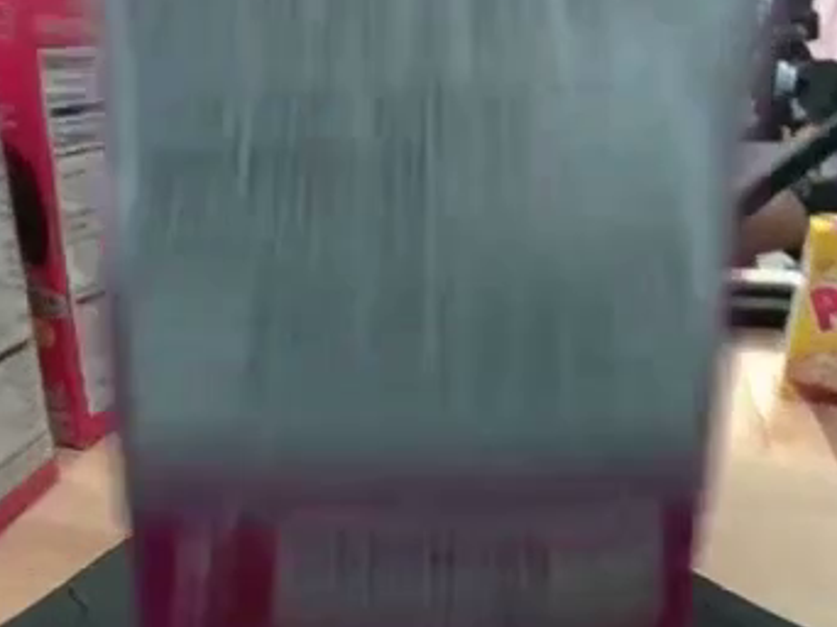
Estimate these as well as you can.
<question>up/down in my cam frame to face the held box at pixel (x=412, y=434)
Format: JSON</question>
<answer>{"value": "up"}</answer>
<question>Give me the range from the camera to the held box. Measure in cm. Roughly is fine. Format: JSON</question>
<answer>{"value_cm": 5}</answer>
